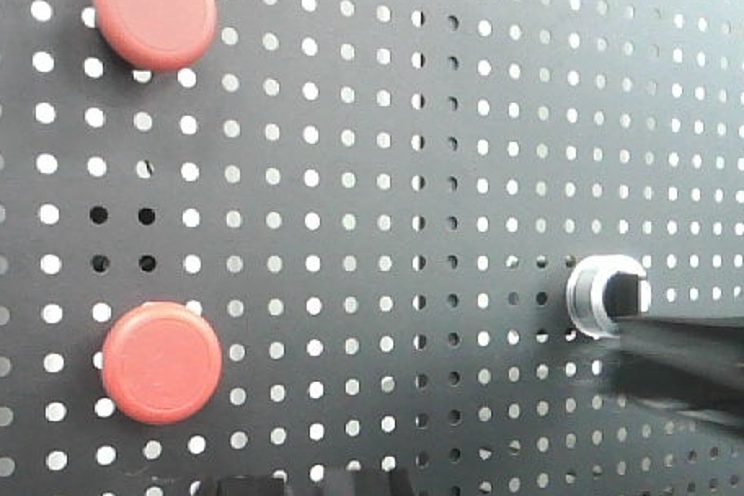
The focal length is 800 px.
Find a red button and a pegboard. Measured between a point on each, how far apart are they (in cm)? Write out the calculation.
Red button: at (162, 353), depth ≈ 25.7 cm
Pegboard: at (376, 181), depth ≈ 31.4 cm
Gap in the image plane ≈ 9.8 cm
Depth gap = 31.4 - 25.7 = 5.7 cm
Straight-line distance = sqrt(gap in the image plane^2 + depth gap^2) = sqrt(9.8^2 + 5.7^2) = 11.3 cm
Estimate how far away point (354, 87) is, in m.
0.31
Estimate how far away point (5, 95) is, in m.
0.25
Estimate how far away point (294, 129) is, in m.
0.30
